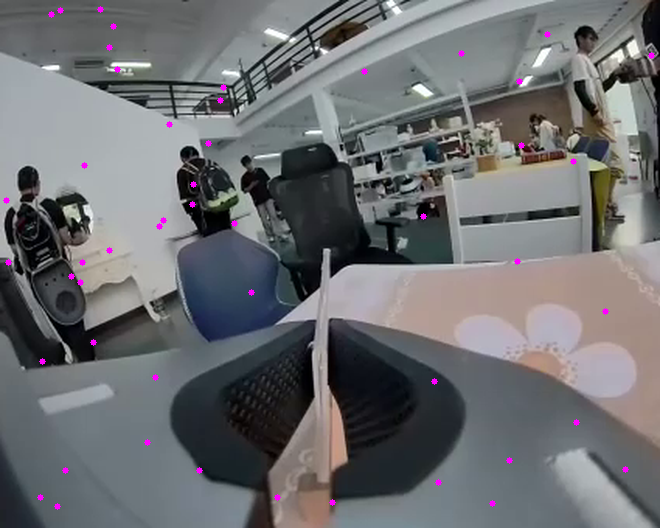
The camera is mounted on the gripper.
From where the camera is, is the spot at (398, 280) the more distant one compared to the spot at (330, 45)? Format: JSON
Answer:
{"result": false}
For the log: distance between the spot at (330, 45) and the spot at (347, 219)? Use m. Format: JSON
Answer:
{"result_m": 3.79}
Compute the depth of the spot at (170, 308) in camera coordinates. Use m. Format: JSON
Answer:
{"result_m": 2.37}
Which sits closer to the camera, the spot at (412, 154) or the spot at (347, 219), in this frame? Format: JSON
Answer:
{"result": "spot at (347, 219)"}
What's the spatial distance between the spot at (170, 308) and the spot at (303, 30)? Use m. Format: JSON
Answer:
{"result_m": 4.62}
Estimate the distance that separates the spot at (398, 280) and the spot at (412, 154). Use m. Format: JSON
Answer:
{"result_m": 3.24}
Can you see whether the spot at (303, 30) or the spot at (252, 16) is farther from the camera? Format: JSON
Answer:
{"result": "spot at (252, 16)"}
